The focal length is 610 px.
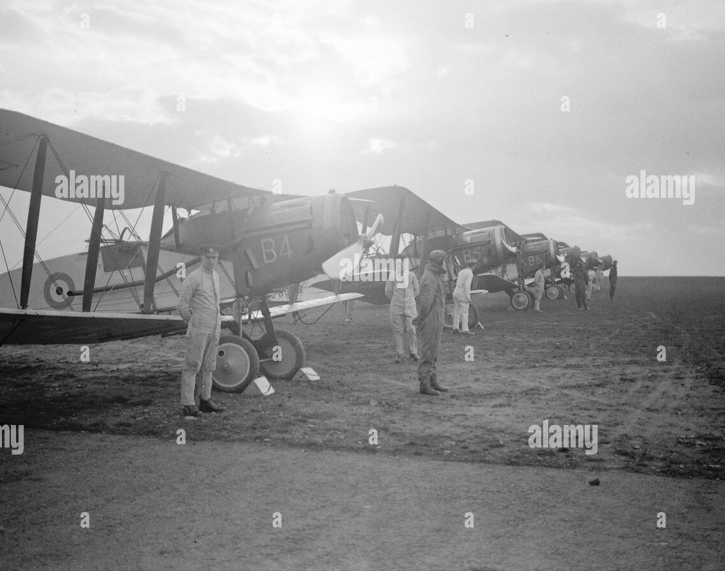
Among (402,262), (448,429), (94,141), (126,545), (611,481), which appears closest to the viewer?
(126,545)

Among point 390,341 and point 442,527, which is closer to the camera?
point 442,527

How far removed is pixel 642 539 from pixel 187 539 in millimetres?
2375

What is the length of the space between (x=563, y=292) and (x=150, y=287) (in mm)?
30127

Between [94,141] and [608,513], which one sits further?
[94,141]

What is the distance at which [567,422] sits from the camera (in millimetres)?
6046

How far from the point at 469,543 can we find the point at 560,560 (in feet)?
1.49

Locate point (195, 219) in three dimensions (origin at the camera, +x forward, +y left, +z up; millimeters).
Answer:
(8840, 2416, 945)

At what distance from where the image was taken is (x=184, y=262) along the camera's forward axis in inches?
356

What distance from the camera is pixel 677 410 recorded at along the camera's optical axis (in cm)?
650

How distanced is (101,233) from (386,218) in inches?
402

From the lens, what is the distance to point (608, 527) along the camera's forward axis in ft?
10.8

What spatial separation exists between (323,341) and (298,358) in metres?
5.84

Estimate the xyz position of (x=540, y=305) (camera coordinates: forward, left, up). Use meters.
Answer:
(26.92, -7.93, -0.87)

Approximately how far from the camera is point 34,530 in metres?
3.34

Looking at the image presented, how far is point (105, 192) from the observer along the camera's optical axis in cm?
804

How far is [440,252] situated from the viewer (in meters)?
8.26

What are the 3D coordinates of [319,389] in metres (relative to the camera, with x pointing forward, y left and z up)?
(8.10, 0.58, -1.39)

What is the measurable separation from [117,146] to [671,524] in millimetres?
6753

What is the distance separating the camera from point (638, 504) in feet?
11.9

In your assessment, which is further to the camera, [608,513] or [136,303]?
[136,303]

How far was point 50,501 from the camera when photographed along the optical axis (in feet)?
12.5

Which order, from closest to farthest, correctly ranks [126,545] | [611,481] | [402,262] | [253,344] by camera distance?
1. [126,545]
2. [611,481]
3. [253,344]
4. [402,262]
